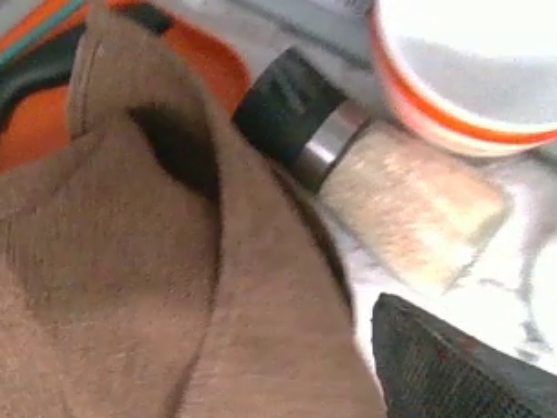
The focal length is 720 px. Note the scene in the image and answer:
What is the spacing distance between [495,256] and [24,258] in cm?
25.5

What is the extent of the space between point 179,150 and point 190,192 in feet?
0.091

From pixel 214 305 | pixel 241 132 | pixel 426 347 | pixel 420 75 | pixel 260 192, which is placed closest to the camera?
pixel 426 347

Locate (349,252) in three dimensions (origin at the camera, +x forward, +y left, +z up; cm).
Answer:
(37.6, -3.5, -2.3)

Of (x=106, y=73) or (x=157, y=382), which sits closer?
(x=157, y=382)

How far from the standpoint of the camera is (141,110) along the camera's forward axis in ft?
0.878

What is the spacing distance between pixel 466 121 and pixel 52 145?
0.209m

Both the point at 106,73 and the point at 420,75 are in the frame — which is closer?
the point at 106,73

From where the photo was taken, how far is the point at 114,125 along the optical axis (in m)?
0.259

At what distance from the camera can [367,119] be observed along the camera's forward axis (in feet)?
1.156

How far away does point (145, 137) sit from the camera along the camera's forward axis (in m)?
0.263

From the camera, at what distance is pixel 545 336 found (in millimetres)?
371

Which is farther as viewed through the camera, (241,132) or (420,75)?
(241,132)

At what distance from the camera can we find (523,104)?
1.117 feet

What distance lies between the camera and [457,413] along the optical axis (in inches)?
4.31

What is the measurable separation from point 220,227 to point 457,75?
0.548 ft

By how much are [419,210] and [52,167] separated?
170mm

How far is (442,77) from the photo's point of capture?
1.119ft

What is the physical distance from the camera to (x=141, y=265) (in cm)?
21.7

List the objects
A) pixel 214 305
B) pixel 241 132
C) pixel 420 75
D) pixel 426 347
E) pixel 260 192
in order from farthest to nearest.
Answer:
pixel 241 132 > pixel 420 75 > pixel 260 192 > pixel 214 305 > pixel 426 347

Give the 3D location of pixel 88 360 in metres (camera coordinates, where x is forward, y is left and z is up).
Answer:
(0.212, 0.058, -0.046)

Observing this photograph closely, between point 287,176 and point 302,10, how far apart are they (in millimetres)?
138

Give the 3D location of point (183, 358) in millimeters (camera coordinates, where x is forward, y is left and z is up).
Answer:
(220, 30, -46)
